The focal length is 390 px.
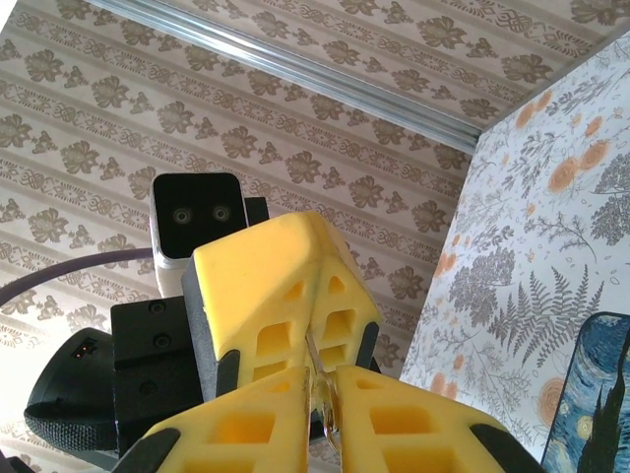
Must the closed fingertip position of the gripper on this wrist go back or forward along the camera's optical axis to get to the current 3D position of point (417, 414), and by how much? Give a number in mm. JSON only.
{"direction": "back", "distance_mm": 23}

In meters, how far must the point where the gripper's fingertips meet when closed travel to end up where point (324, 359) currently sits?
0.022

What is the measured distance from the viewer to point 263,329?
0.102 m

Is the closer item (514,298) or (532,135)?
(514,298)

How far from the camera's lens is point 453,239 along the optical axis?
0.647m

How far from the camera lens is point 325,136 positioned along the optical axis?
0.778 meters

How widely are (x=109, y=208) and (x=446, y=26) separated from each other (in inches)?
26.03

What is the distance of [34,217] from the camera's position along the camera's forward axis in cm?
72.1

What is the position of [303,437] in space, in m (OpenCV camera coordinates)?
(-0.002, 0.034, 0.064)

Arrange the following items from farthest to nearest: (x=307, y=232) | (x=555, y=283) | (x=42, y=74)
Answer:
(x=42, y=74)
(x=555, y=283)
(x=307, y=232)

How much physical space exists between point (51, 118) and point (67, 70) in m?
0.102

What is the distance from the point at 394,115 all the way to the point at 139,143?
0.509 metres

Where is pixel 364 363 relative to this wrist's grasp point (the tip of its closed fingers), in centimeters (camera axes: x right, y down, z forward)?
(1.4, 0.5, 3.0)

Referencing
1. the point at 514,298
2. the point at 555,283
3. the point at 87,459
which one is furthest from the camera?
the point at 514,298

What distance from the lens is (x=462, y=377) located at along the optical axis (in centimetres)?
46.1

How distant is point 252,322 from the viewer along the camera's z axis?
0.312 ft

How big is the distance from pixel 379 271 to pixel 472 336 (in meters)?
0.301

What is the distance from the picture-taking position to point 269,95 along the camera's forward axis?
77.8 cm

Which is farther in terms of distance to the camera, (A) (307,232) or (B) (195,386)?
(B) (195,386)

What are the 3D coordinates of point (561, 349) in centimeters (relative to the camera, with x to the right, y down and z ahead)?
(20.9, 9.7, 32.6)

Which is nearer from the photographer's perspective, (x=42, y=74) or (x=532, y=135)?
(x=532, y=135)

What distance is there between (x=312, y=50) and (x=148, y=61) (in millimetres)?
334

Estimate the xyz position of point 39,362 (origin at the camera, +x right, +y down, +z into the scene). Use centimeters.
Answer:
(-51.2, 23.1, 69.9)

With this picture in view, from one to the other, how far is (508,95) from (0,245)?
0.951 m

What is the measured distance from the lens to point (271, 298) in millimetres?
94

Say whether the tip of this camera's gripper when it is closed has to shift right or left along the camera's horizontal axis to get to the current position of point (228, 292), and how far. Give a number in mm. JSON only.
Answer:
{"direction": "left", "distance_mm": 24}

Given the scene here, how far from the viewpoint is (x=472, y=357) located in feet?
1.499
